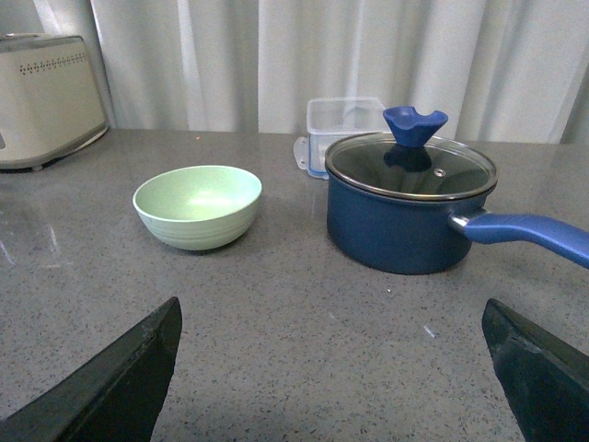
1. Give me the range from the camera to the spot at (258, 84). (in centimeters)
71.6
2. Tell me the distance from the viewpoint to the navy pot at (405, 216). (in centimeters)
32.1
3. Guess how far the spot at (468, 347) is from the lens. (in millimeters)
284
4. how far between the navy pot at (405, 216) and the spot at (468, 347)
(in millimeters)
116
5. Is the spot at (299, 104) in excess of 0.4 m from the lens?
Yes
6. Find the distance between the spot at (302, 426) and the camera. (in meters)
0.230
